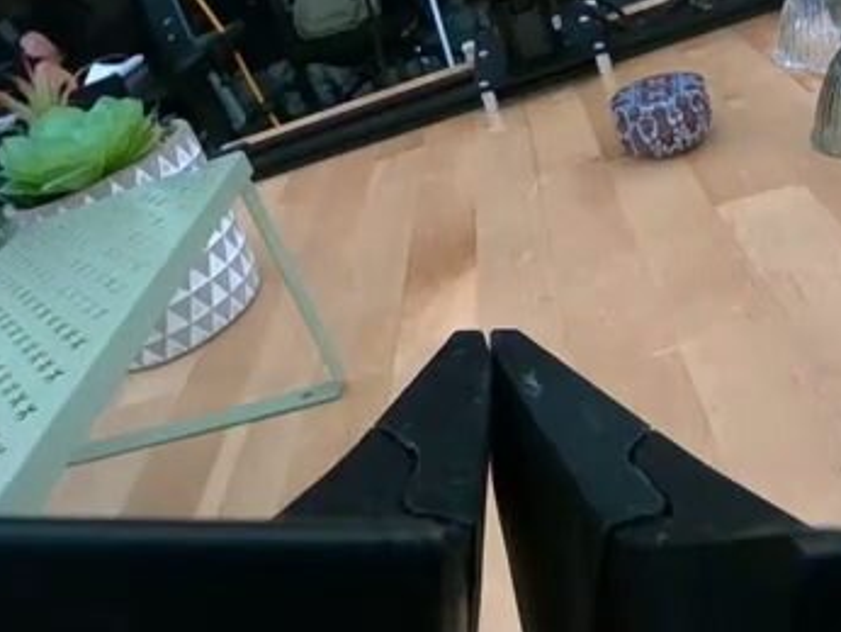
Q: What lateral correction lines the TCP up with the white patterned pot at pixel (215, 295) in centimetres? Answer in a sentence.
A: For the fingers to line up with the white patterned pot at pixel (215, 295), the hand should shift 14.1 cm left.
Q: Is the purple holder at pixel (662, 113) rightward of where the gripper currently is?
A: Yep
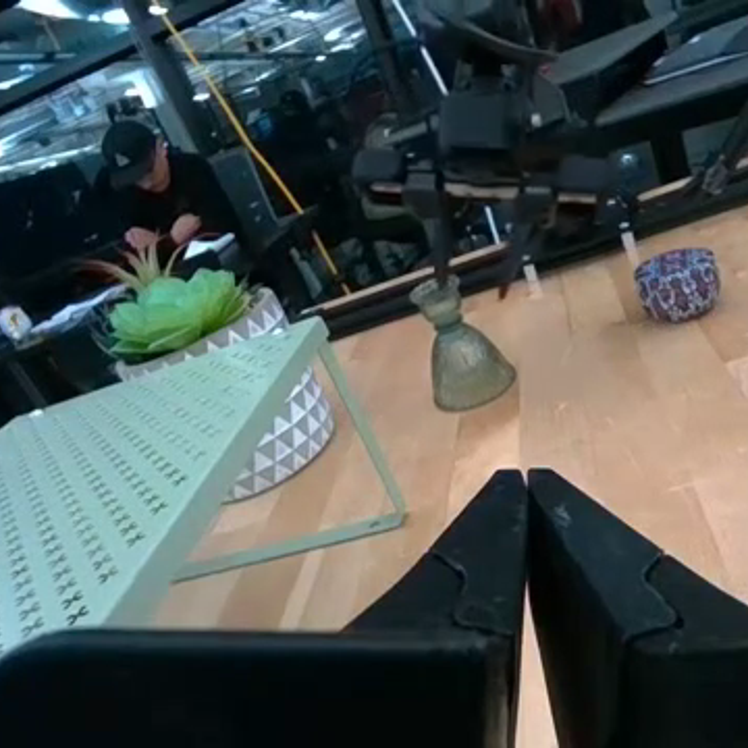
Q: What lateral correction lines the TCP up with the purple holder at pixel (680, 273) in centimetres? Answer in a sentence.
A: For the fingers to line up with the purple holder at pixel (680, 273), the hand should shift 15.7 cm right.
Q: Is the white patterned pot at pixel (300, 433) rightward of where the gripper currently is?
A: Nope
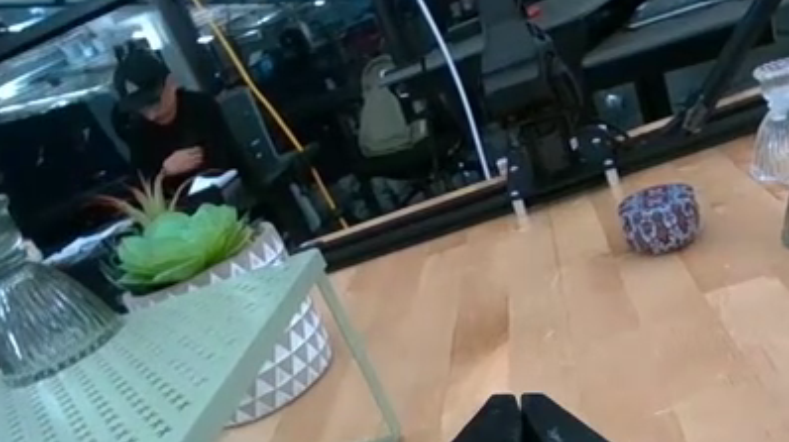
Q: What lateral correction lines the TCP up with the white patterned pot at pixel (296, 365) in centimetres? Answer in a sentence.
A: For the fingers to line up with the white patterned pot at pixel (296, 365), the hand should shift 14.2 cm left.
